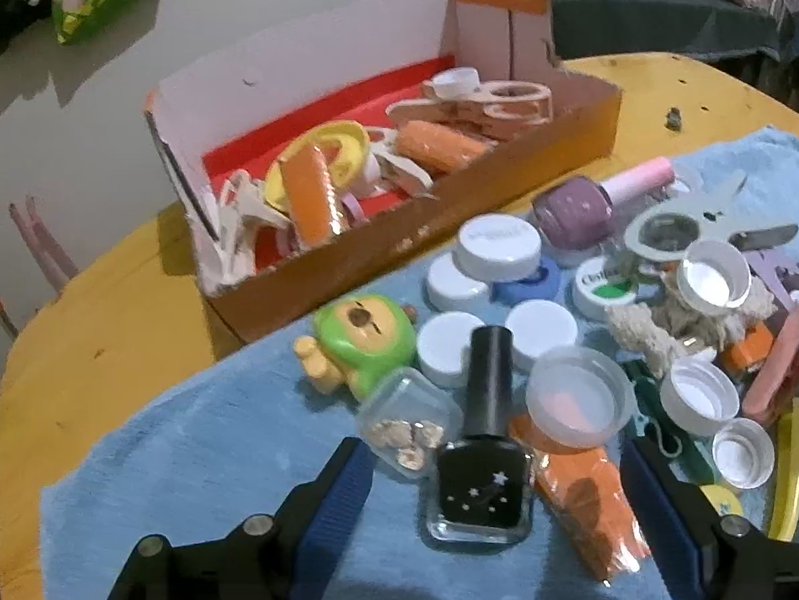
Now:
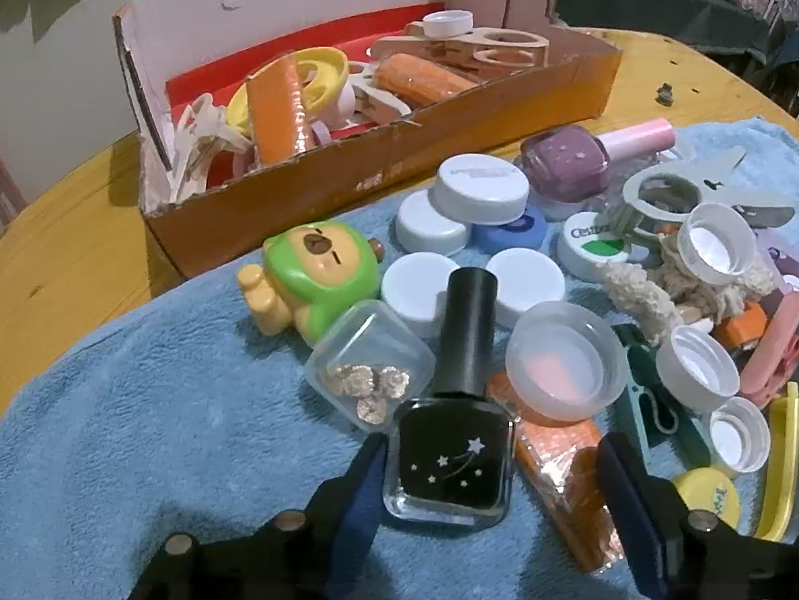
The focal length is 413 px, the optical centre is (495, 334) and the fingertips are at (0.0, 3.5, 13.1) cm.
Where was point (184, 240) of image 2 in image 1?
[240, 311]
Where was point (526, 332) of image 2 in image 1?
[542, 375]
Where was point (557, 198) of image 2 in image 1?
[569, 248]
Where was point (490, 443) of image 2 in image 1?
[512, 475]
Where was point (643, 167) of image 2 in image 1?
[647, 206]
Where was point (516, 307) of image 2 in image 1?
[532, 354]
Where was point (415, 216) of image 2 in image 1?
[442, 279]
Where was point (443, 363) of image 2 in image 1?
[469, 413]
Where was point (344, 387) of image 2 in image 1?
[385, 439]
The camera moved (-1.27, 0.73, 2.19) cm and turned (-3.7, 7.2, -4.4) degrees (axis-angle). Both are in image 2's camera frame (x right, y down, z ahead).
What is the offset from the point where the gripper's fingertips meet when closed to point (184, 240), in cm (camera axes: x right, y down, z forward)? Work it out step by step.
Match in image 1: (240, 311)
Lens distortion: too large to triangulate
Depth ≈ 12.3 cm
Right of the camera ≈ -12.0 cm
Down from the camera ≈ -3.6 cm
Offset = (right, down, depth) - fingertips = (-12.0, -3.6, 12.3) - (0.0, 3.5, 13.1) = (-12.0, -7.1, -0.8) cm
Between the fingers? no
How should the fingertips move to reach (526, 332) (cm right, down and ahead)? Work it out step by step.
Match in image 1: (542, 375)
Lens distortion: small
Without the rotation = (542, 375) rotated by (3.7, -7.2, 4.4) degrees = (488, 349)
Disparity in x = 488 - 526 = -38 px
Pixels from centre = 488 - 495 = -7 px
Depth = (focal length * move right - pixels from centre * move ahead) / disparity = (413 * (-1.27) - (-7) * 2.19) / (-38) = (-524.51 - (-15.33)) / (-38) = -509.18 / (-38) = 13.4 cm
Right of the camera = (x - centre x) * depth / focal length = (526 - 495) * 13.4 / 413 = 1.0 cm
Down from the camera = (y - centre y) * depth / focal length = (332 - 334) * 13.4 / 413 = -0.1 cm
Offset = (right, down, depth) - fingertips = (1.0, -0.1, 13.4) - (0.0, 3.5, 13.1) = (1.0, -3.6, 0.3) cm
Between the fingers? no
